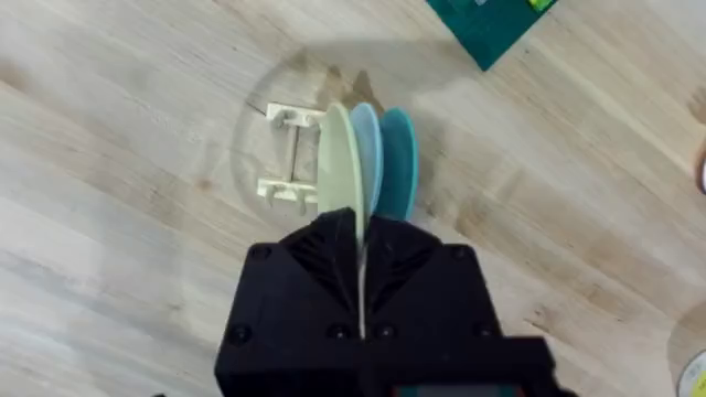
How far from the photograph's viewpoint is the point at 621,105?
1.303 feet

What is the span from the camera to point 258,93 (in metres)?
0.354

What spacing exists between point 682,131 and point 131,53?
0.528 m

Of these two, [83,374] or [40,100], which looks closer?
[40,100]

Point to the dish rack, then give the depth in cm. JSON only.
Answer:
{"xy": [289, 154], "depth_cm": 36.9}

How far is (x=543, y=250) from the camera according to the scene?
1.411 feet

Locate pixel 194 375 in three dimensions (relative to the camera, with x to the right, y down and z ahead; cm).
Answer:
(-17.0, 19.1, 42.0)

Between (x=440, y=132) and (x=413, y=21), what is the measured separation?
0.103 m

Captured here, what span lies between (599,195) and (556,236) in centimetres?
6.1

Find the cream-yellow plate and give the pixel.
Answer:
[339,165]

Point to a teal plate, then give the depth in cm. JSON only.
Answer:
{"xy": [399, 165], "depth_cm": 28.9}

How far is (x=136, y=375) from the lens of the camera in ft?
1.353

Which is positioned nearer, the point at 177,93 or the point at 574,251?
the point at 177,93

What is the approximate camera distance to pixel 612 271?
0.447 m

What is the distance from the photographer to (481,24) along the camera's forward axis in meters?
0.359

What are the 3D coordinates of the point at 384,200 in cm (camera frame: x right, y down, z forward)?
(2.0, 0.6, 30.5)

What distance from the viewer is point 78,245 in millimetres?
371

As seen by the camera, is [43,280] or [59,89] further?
[43,280]

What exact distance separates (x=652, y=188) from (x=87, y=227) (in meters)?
0.562

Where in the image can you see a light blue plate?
[366, 154]

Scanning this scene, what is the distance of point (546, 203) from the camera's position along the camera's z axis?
1.364ft
